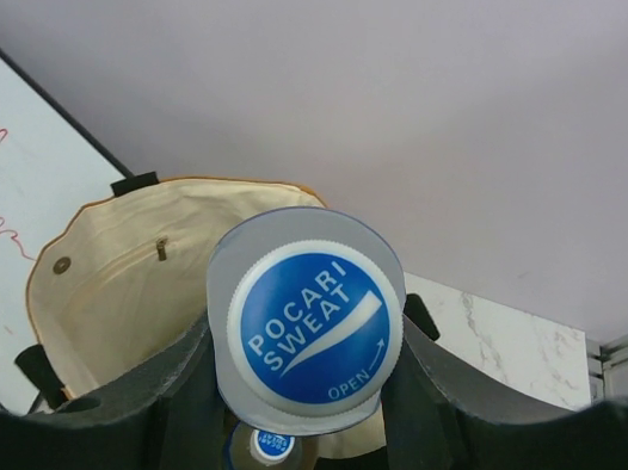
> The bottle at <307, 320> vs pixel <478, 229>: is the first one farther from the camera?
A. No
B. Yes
A. No
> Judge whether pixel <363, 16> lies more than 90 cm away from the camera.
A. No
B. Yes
A. No
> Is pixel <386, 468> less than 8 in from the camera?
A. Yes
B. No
B. No
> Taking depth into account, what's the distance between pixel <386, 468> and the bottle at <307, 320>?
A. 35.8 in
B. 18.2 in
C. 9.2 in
C. 9.2 in
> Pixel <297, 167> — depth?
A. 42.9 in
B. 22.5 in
B. 22.5 in
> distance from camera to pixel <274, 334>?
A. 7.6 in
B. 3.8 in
B. 3.8 in
